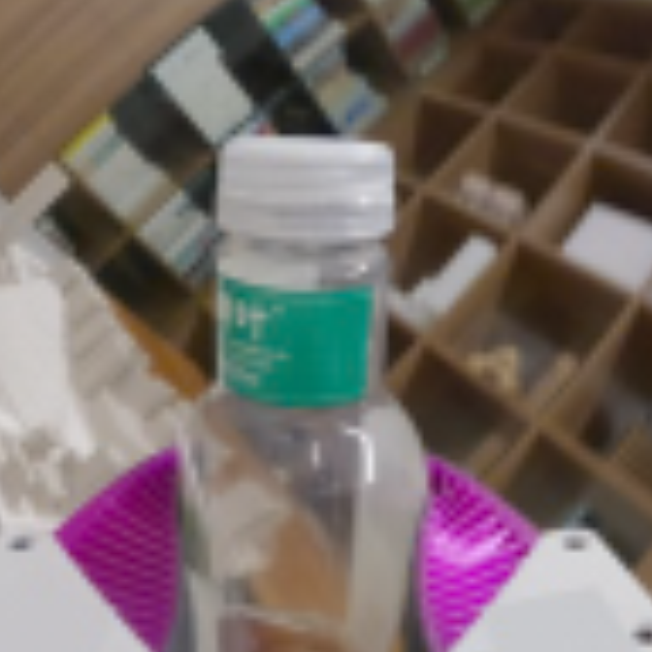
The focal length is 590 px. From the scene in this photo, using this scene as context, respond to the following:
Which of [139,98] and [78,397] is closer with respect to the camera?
[78,397]

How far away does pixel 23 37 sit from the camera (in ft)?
5.691

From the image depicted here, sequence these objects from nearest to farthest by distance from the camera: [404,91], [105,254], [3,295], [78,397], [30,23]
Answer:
1. [3,295]
2. [78,397]
3. [30,23]
4. [105,254]
5. [404,91]

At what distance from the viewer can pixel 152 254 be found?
8.230ft

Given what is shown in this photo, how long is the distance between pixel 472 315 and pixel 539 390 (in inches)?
14.08

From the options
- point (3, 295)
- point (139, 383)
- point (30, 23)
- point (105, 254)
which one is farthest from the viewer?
point (105, 254)

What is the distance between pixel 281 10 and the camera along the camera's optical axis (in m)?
2.227

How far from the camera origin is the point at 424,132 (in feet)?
9.381

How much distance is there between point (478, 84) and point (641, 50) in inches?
36.07

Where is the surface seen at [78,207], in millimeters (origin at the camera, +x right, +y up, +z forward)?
(-1076, 491, 2387)

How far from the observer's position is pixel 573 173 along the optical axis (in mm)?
2017

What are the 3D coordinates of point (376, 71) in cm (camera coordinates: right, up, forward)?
(27.7, 130.2, 286.4)

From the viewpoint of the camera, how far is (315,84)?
8.248ft

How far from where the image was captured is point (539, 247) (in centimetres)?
191.4

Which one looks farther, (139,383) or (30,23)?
(30,23)

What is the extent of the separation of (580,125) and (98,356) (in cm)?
256.8

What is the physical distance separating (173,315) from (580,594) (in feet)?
9.325

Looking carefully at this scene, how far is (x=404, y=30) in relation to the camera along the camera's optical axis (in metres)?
2.581

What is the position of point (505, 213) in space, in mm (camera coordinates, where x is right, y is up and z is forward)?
(674, 399, 2115)

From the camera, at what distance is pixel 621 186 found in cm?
203.4

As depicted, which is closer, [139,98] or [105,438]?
[105,438]

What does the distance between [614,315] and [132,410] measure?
156.9cm

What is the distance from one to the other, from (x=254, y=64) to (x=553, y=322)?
1.834m
